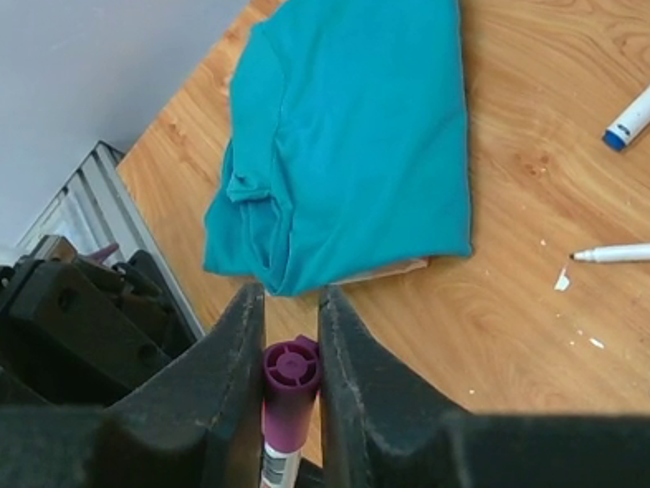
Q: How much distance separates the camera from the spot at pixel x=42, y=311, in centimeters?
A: 18.3
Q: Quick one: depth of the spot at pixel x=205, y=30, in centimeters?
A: 75.7
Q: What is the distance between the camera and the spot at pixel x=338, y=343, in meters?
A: 0.107
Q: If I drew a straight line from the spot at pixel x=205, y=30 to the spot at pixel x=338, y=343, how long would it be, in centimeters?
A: 72.0
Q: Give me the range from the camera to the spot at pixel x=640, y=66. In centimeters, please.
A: 41.0
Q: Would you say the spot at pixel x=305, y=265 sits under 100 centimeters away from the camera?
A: yes
